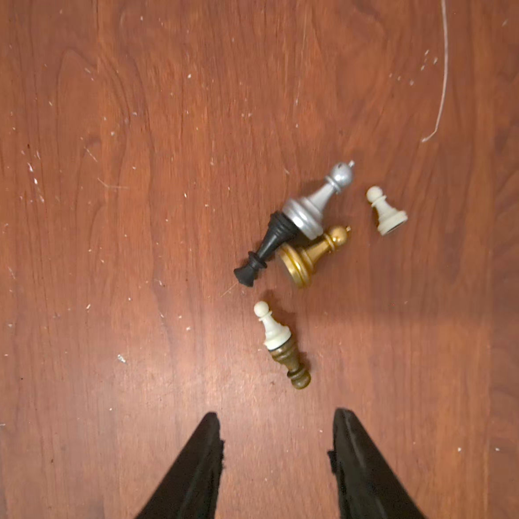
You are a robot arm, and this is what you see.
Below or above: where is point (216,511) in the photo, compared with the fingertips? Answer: In the photo, point (216,511) is below the fingertips.
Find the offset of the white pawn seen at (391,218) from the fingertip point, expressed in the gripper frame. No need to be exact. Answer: Move 6 cm right, 4 cm up and 8 cm forward.
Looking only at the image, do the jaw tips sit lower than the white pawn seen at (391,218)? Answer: Yes.
